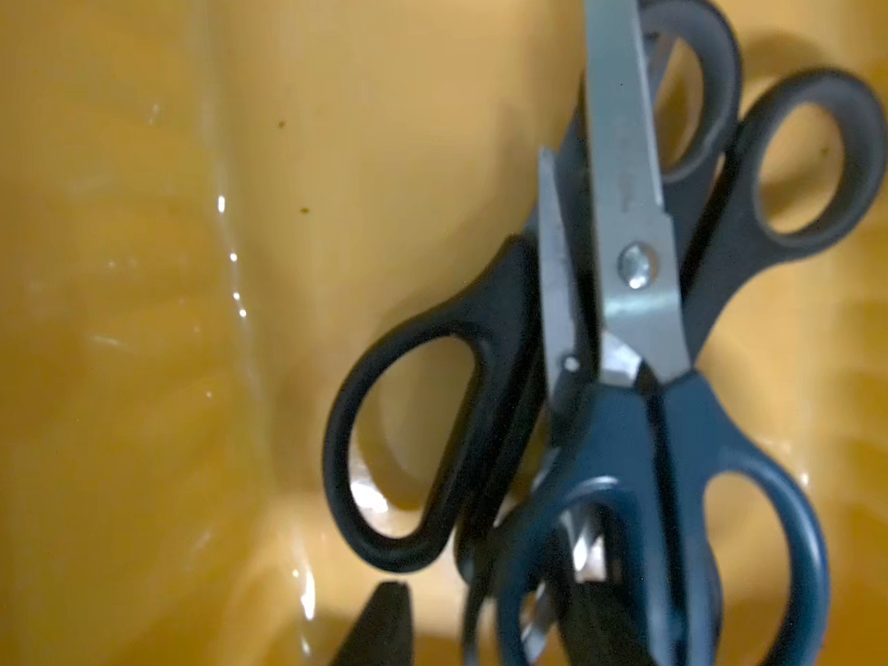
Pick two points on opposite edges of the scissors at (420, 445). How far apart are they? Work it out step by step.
Actual size ≈ 7.3 cm
Edge pixels: (371, 564), (507, 238)
Size in the image = √((507 - 371)² + (564 - 238)²) = 353 px
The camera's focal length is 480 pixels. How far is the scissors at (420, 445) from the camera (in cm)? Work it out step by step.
Depth = focal length · actual size / size in the image = 480 · 7.3 / 353 = 9.9 cm
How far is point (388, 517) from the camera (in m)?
0.118
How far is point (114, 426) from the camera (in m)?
0.082
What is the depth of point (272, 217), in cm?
10.6
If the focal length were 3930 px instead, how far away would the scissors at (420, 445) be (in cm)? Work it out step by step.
Depth = focal length · actual size / size in the image = 3930 · 7.3 / 353 = 81.3 cm
